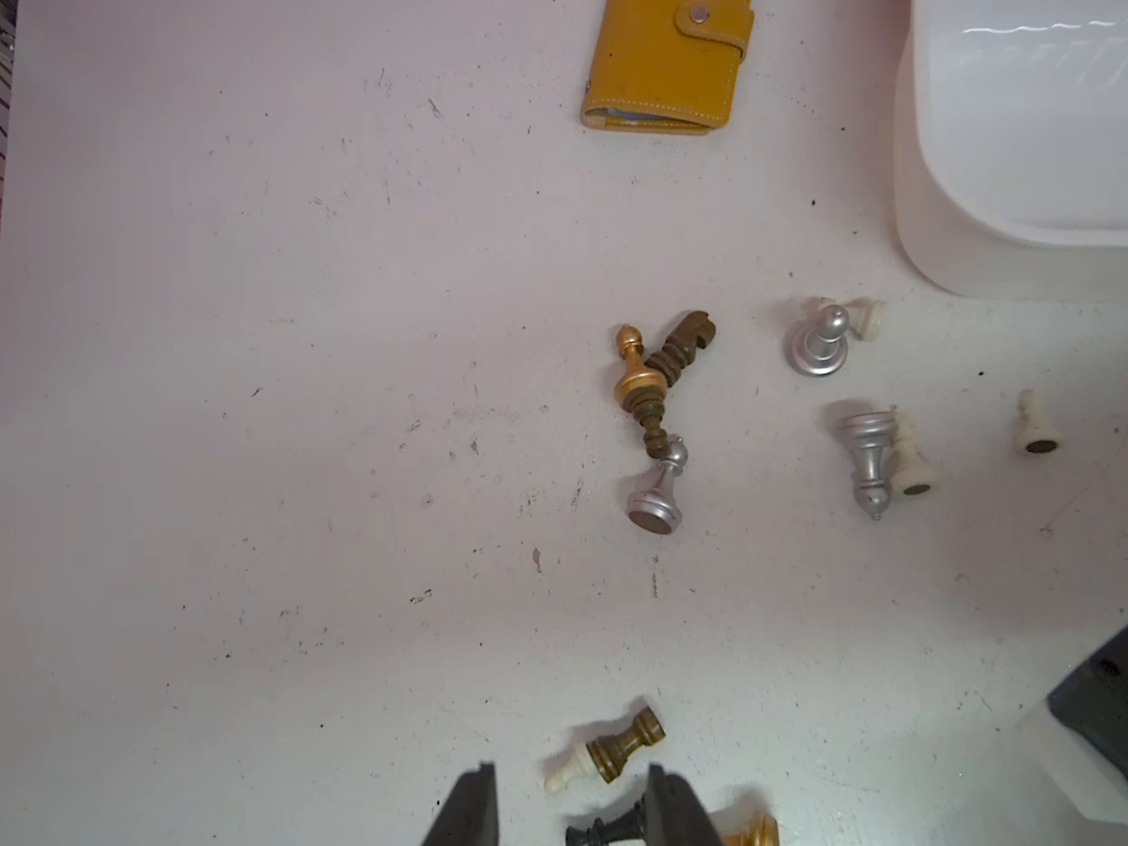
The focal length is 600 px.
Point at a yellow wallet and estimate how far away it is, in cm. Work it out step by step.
Position in the image: (678, 18)
Edge pixels: (603, 21), (744, 53)
Size in the image = sqrt((744 - 603)^2 + (53 - 21)^2) = 145 px
Real size: about 7.9 cm
Distance from the camera = focal length * real size / size in the image = 600 * 7.9 / 145 = 32.7 cm
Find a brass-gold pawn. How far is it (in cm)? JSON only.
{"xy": [750, 844], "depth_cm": 22.9}
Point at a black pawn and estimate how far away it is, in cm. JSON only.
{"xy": [625, 829], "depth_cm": 24.4}
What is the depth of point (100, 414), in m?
0.353
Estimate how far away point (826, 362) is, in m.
0.273
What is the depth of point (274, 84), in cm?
38.6
